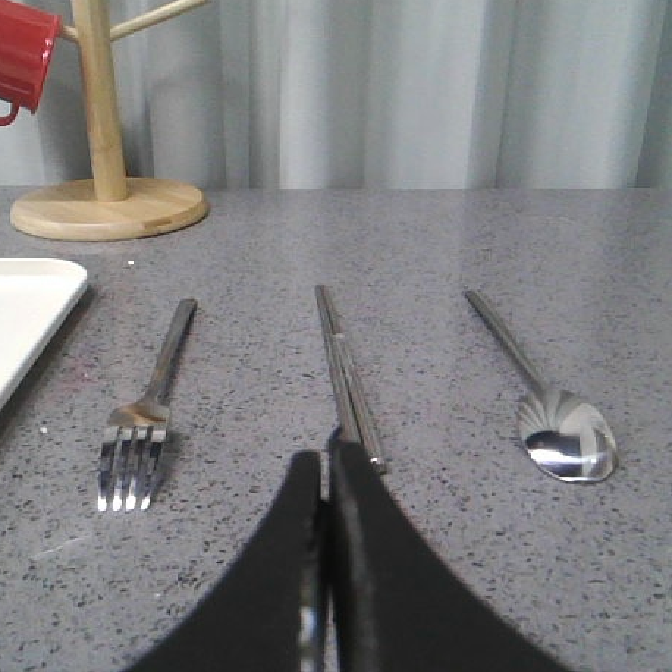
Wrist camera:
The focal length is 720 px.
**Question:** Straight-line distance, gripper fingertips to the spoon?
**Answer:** 8.3 in

